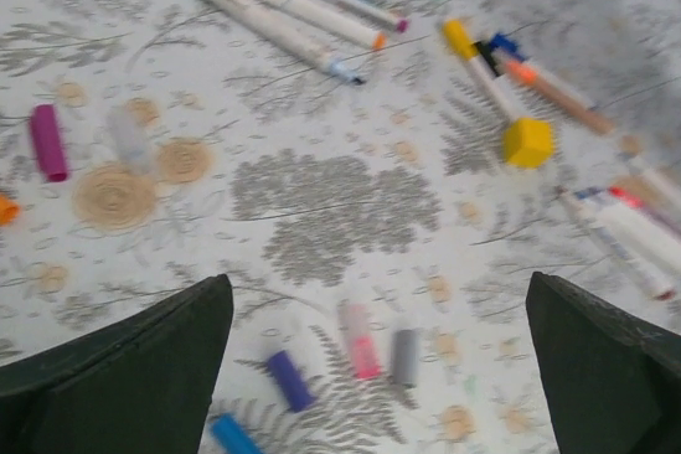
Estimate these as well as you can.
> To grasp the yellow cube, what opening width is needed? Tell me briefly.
Looks like 3.5 cm.
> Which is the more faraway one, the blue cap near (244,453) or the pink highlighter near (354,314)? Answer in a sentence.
I think the pink highlighter.
